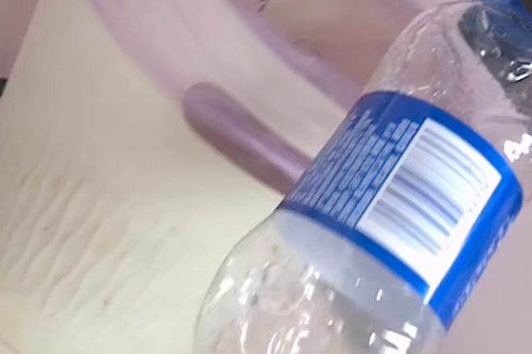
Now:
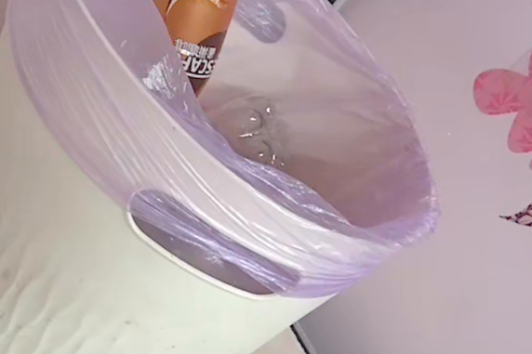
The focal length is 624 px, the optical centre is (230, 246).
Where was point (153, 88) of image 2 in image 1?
out of view
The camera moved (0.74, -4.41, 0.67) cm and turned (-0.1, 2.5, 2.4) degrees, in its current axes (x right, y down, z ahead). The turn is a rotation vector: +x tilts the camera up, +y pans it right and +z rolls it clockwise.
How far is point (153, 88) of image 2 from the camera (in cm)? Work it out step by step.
Match in image 1: out of view, so can't triangulate
Estimated depth ≈ 24.4 cm
